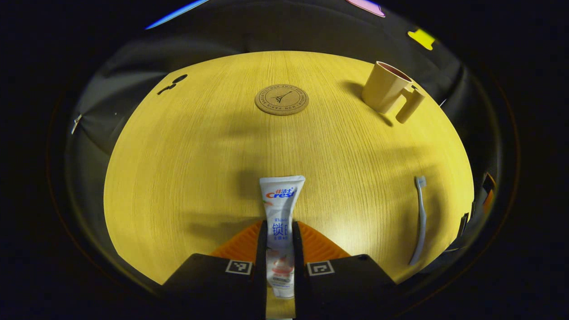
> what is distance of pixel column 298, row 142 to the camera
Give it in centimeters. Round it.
It's roughly 19 centimeters from the lens.
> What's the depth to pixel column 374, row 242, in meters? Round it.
Somewhere near 0.13 meters.
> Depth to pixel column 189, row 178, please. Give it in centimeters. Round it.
Approximately 16 centimeters.
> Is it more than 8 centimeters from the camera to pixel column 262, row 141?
yes
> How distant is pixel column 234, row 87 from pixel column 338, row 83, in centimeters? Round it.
Straight line: 23 centimeters.
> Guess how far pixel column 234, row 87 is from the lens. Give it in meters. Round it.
Roughly 0.25 meters.
